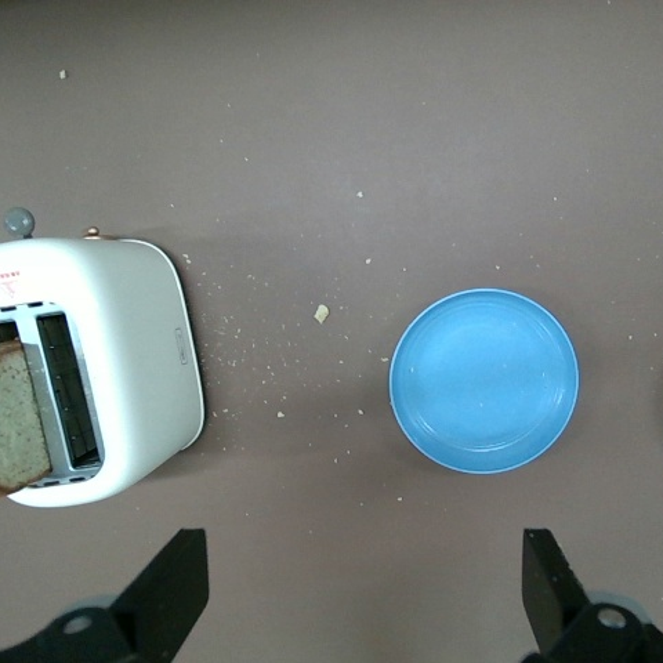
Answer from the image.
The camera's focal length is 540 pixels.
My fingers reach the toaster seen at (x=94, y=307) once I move 23 cm to the left, 6 cm up and 26 cm forward.
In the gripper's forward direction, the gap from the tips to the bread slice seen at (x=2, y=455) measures 22 cm.
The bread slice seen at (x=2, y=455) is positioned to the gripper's left.
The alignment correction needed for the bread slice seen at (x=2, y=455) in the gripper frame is 28 cm to the left and 4 cm down.
